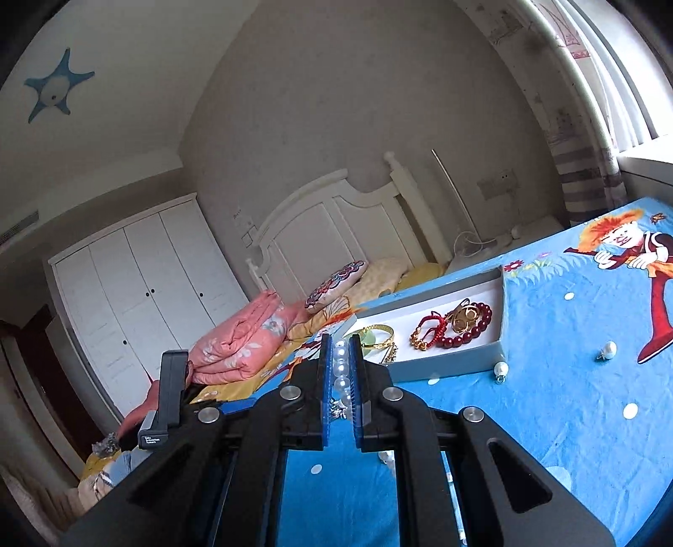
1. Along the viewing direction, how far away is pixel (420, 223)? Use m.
1.135m.
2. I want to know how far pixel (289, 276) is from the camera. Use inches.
73.5in.
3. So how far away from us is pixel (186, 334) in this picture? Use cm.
196.6cm.
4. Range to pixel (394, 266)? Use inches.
48.1in.
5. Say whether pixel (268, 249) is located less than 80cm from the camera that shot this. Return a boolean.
False
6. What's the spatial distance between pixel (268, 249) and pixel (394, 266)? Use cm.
103.5cm.
